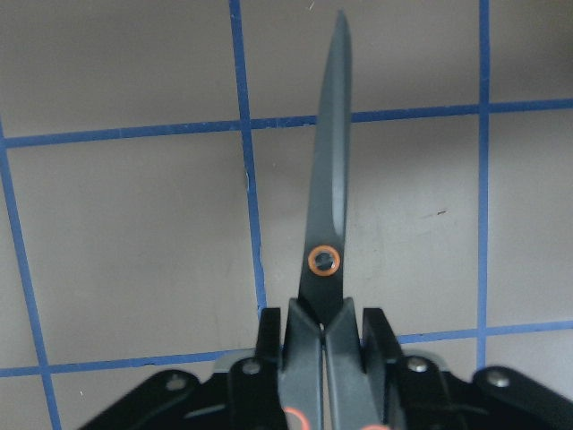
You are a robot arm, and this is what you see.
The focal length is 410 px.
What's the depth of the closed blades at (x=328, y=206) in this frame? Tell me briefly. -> Close to 0.145 metres.
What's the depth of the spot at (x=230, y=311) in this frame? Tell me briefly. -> Close to 0.434 metres.
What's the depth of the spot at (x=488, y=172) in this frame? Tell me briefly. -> Close to 0.424 metres.
